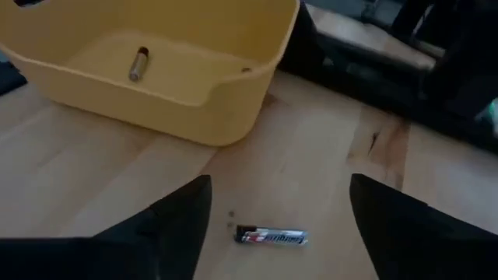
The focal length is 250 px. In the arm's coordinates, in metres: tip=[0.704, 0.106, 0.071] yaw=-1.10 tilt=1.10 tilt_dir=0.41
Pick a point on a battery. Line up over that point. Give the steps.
Battery: at (250, 233)
Spot straight below the gripper: (256, 238)
Offset right in the picture: about -0.004 m
Offset up in the picture: about 0.003 m
Picture right, in the arm's axes = (cos(yaw), sin(yaw)) = (cos(-1.10), sin(-1.10)) = (0.454, -0.891)
Picture up, in the arm's axes = (-sin(yaw), cos(yaw)) = (0.891, 0.454)
Move = offset right * picture right + offset up * picture up = -0.004 * (0.454, -0.891) + 0.003 * (0.891, 0.454) = (0.001, 0.005) m
New position = tip + move = (0.704, 0.106) + (0.001, 0.005) = (0.705, 0.111) m
Length of the move = sqrt(0.001^2 + 0.005^2) = 0.005 m
Lined up before the move (within 0.02 m)? 0.005 < 0.02, so yes
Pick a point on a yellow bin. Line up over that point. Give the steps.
Yellow bin: at (215, 40)
Spot straight below the gripper: (256, 238)
Offset right in the picture: about -0.045 m
Offset up in the picture: about 0.194 m
Picture right, in the arm's axes = (cos(yaw), sin(yaw)) = (cos(-1.10), sin(-1.10)) = (0.454, -0.891)
Picture up, in the arm's axes = (-sin(yaw), cos(yaw)) = (0.891, 0.454)
Move = offset right * picture right + offset up * picture up = -0.045 * (0.454, -0.891) + 0.194 * (0.891, 0.454) = (0.152, 0.128) m
New position = tip + move = (0.704, 0.106) + (0.152, 0.128) = (0.856, 0.234) m
Length of the move = sqrt(0.152^2 + 0.128^2) = 0.199 m
Lined up before the move (within 0.02 m)? 0.199 >= 0.02, so no
